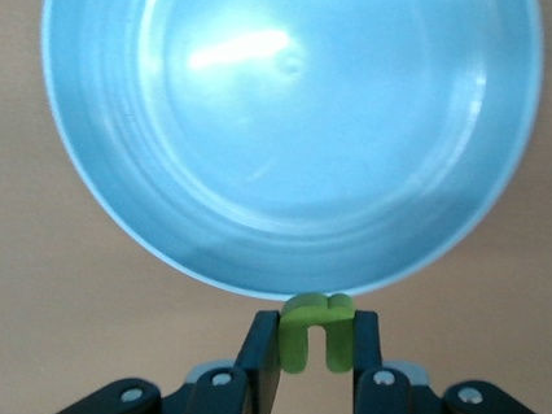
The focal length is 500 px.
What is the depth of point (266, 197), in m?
0.236
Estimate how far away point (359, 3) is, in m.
0.215
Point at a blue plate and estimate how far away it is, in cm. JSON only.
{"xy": [292, 39], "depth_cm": 21.9}
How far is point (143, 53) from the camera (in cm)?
22.0
